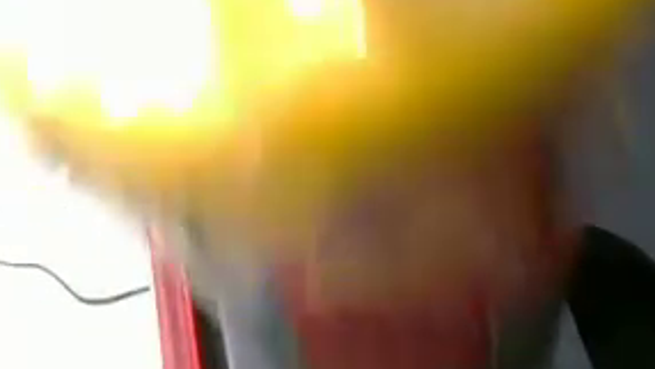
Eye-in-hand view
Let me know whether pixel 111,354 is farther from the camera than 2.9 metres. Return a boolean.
false

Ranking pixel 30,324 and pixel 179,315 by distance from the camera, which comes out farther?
pixel 30,324

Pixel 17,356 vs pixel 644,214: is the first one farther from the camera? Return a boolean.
true

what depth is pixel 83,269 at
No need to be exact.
1.3 metres

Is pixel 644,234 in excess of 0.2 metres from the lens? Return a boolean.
true

